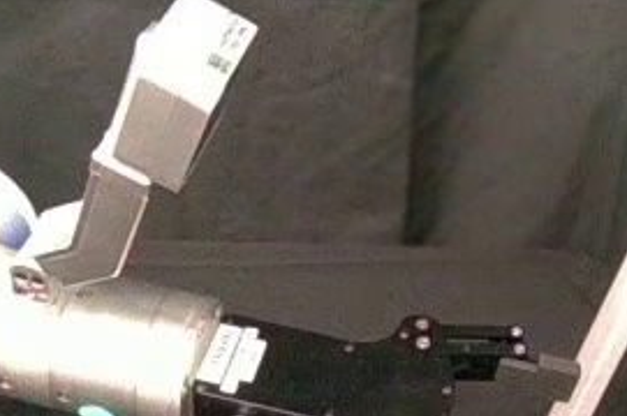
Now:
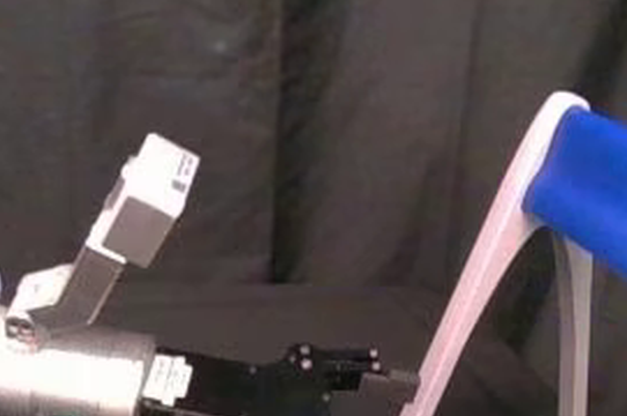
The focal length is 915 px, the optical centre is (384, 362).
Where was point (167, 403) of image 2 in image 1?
[229, 390]
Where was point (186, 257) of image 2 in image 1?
[304, 213]
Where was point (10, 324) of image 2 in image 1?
[16, 276]
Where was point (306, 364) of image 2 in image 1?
[423, 343]
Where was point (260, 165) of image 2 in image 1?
[393, 104]
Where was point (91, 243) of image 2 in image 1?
[100, 156]
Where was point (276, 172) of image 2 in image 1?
[412, 112]
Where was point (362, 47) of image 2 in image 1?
out of view
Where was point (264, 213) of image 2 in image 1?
[398, 162]
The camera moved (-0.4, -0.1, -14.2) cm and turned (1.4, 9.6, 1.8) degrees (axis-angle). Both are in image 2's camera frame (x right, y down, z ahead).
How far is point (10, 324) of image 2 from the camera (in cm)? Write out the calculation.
Match in image 1: (16, 276)
Lens distortion: small
With the camera's turn undone = (16, 276) rotated by (-1.4, -9.6, -1.8) degrees = (-178, 307)
Disparity in x = -178 - 10 = -188 px
Pixels from centre = -178 - 384 = -562 px
Depth = (focal length * move right - pixels from centre * move ahead) / disparity = (915 * (-0.4) - (-562) * (-14.2)) / (-188) = (-366 - 7980.4) / (-188) = -8346.4 / (-188) = 44.4 cm
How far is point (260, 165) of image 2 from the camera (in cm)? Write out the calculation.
Match in image 1: (393, 104)
Lens distortion: small
With the camera's turn undone = (393, 104) rotated by (-1.4, -9.6, -1.8) degrees = (231, 127)
Disparity in y = 127 - 165 = -38 px
Pixels from centre = 127 - 362 = -235 px
Depth = (focal length * move down - pixels from centre * move ahead) / disparity = (915 * (-0.1) - (-235) * (-14.2)) / (-38) = (-91.5 - 3337) / (-38) = -3428.5 / (-38) = 90.2 cm
